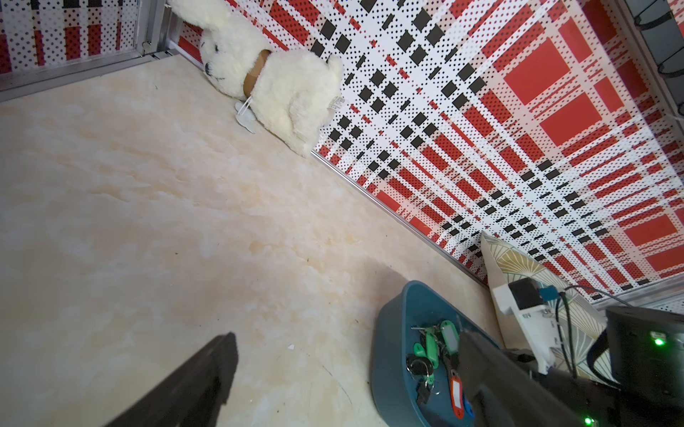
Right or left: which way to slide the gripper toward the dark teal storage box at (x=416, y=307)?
right
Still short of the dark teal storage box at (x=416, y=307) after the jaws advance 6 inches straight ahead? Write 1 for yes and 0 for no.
1
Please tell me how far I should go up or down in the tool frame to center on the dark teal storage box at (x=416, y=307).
down by 8.1 inches
